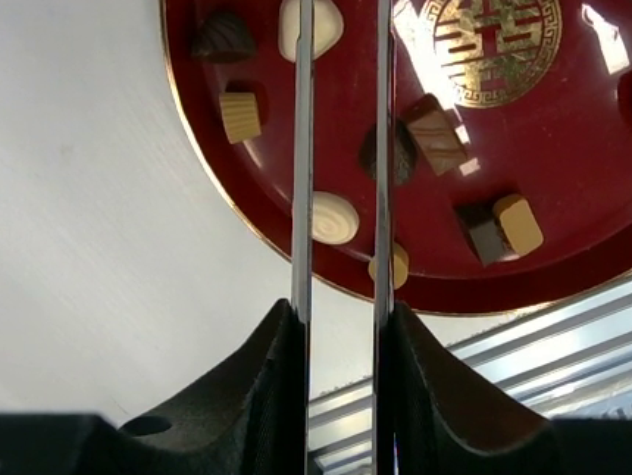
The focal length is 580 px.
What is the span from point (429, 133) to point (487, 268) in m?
0.10

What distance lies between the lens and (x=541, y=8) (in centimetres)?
26.5

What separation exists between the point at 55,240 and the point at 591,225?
308 mm

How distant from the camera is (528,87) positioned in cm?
28.3

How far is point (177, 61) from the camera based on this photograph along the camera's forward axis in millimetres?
264

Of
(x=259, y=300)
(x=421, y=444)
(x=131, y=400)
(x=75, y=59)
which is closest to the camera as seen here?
(x=421, y=444)

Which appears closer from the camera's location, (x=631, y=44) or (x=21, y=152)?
(x=631, y=44)

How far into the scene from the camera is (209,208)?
1.078 ft

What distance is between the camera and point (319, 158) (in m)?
0.31

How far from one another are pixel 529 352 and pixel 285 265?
6.76 inches

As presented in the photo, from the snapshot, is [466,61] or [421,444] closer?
[421,444]

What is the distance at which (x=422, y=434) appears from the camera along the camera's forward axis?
0.07m

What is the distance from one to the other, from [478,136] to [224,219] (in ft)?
0.48

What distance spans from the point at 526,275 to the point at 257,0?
210mm

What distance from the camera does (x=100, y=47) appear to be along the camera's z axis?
28.8cm

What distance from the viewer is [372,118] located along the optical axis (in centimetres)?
29.5

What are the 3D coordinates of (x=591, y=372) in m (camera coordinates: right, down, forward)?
(0.187, 0.092, 0.378)

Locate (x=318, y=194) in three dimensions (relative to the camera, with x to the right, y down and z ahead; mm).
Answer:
(2, -23, 313)

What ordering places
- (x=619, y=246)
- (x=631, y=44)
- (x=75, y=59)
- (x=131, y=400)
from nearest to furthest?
(x=631, y=44)
(x=75, y=59)
(x=619, y=246)
(x=131, y=400)

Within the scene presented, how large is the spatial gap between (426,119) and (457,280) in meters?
0.10

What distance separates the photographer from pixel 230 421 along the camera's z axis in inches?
2.91

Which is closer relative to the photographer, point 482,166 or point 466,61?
point 466,61

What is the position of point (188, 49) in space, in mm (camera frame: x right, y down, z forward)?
(-58, -86, 269)
